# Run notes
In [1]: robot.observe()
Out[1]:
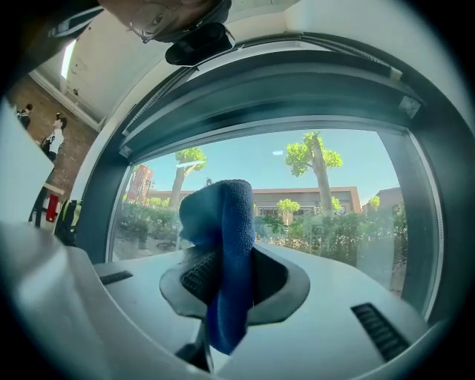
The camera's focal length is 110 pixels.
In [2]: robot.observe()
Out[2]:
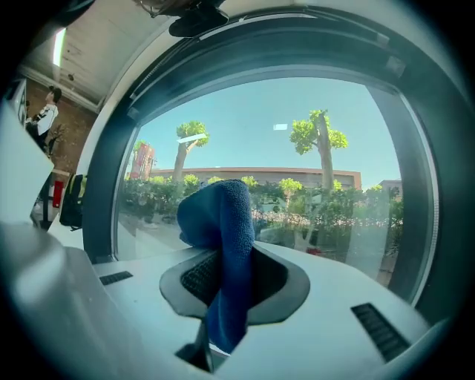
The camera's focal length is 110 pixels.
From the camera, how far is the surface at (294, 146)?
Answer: It's 19.9 cm away.
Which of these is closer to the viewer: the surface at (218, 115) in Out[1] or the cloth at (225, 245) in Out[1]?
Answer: The cloth at (225, 245) in Out[1] is nearer.
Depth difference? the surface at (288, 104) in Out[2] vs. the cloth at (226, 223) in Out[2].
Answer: Around 9.7 cm deeper.
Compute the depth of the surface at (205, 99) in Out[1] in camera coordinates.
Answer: 17.9 cm from the camera.
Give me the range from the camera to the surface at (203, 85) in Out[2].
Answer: 21.4 cm from the camera.
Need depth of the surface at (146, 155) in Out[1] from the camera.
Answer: That's 30.2 cm.
